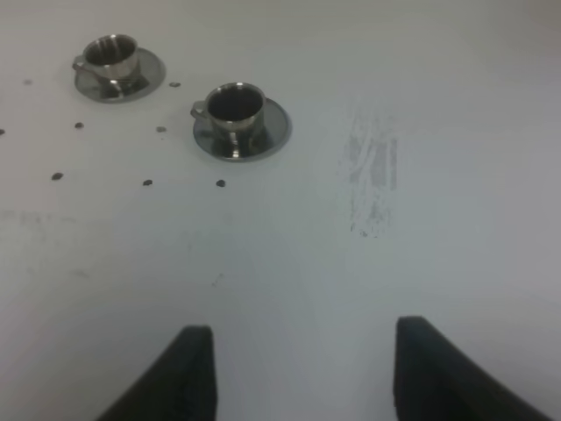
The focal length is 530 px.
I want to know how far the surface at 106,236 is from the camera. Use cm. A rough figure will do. 46 cm, roughly.
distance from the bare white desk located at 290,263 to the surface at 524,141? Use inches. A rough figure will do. Estimated: 10 in.
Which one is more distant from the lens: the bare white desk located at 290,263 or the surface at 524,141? The surface at 524,141 is farther.
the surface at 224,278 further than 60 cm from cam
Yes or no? no
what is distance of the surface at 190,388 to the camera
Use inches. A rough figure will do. 4 in from the camera.
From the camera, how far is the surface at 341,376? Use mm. Maybe 367 mm.
